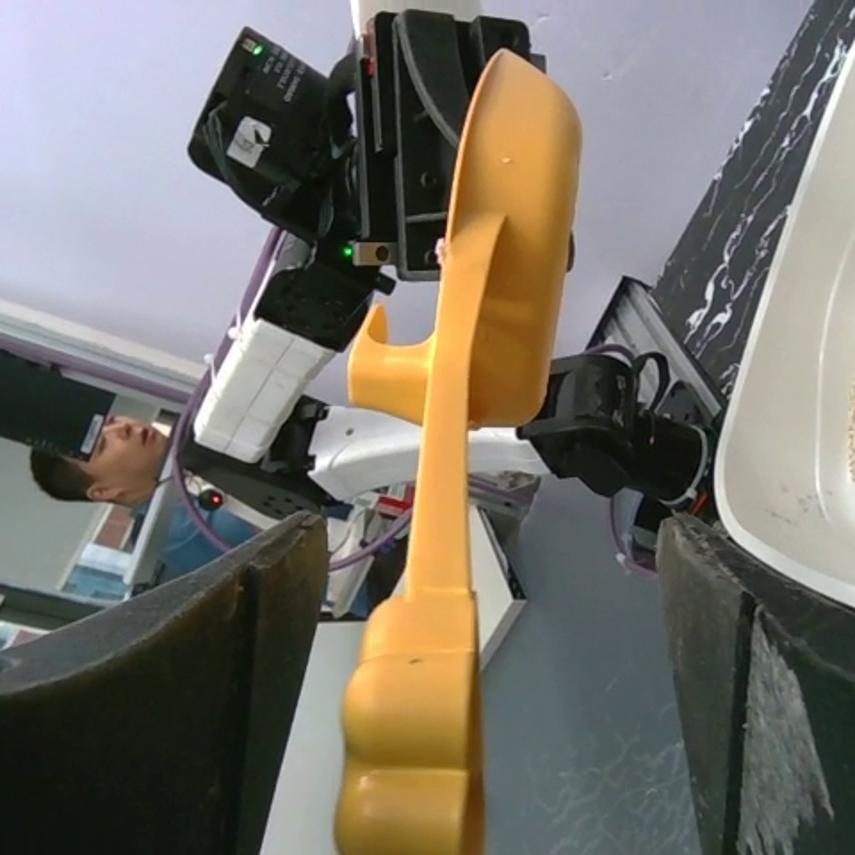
### To narrow the gap between the white tag at x=252, y=134 and the yellow slotted plastic scoop at x=462, y=382 by nudging only the yellow slotted plastic scoop at x=462, y=382, which side of the yellow slotted plastic scoop at x=462, y=382 do you touch, right or left, in the camera's view?
A: right B: left
A

### Which side of the white tag at x=252, y=134, right or left as the camera sees it, would you poke so that it slides farther from the yellow slotted plastic scoop at x=462, y=382?
A: right B: left
A

### If a flash went off at the camera, which object would its light reach first, the white tag at x=252, y=134 or the yellow slotted plastic scoop at x=462, y=382?
A: the yellow slotted plastic scoop B: the white tag
A

